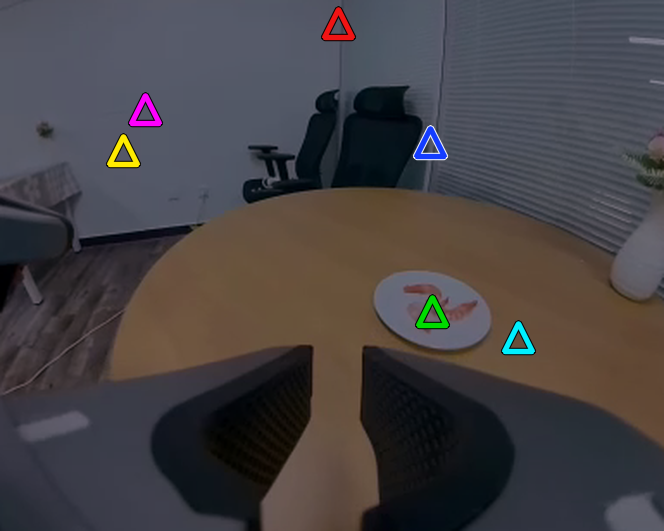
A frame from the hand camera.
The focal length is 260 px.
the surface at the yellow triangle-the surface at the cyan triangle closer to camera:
the surface at the cyan triangle
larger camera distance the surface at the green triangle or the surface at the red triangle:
the surface at the red triangle
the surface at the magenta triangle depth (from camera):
1.47 metres
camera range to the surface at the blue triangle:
1.00 metres
